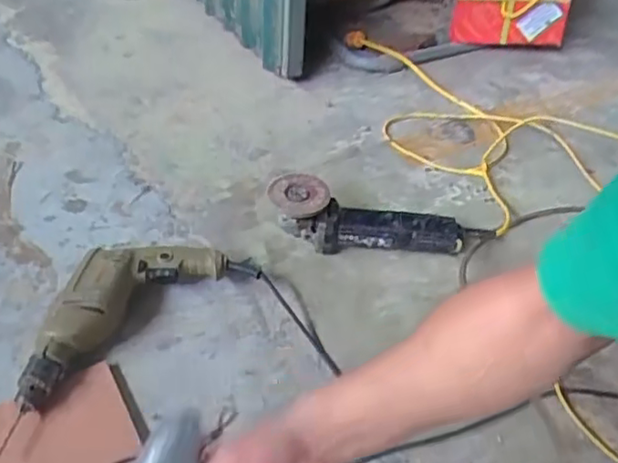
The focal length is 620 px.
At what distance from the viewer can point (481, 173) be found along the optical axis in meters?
1.08

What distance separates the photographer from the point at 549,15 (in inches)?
51.30

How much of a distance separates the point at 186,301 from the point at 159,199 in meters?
0.26

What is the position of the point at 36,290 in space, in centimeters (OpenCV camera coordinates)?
(-38.8, 8.4, 88.3)

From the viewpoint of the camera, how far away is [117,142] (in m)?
1.17

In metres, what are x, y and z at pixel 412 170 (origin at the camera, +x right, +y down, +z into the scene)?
(0.179, -0.105, 1.071)

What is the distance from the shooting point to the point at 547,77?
1345 mm

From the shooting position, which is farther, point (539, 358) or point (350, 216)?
point (350, 216)

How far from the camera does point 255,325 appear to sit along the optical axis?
84.1 cm

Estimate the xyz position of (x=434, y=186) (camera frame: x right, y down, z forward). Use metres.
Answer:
(0.214, -0.077, 1.059)

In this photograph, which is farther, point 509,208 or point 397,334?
point 509,208

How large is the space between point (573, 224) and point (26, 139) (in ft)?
3.46

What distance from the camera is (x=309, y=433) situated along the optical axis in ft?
1.48

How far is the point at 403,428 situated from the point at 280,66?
98.1 centimetres

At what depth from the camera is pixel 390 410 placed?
17.97 inches

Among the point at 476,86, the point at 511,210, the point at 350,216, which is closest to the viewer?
the point at 350,216

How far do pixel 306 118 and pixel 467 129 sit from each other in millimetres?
306

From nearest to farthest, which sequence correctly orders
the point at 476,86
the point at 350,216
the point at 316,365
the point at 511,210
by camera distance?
the point at 316,365 → the point at 350,216 → the point at 511,210 → the point at 476,86

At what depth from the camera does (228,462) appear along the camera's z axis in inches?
17.28

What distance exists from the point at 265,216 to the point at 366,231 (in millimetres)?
199

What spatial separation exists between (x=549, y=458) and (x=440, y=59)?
3.020ft

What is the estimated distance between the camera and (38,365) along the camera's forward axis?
28.58 inches

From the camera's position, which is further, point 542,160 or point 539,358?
point 542,160
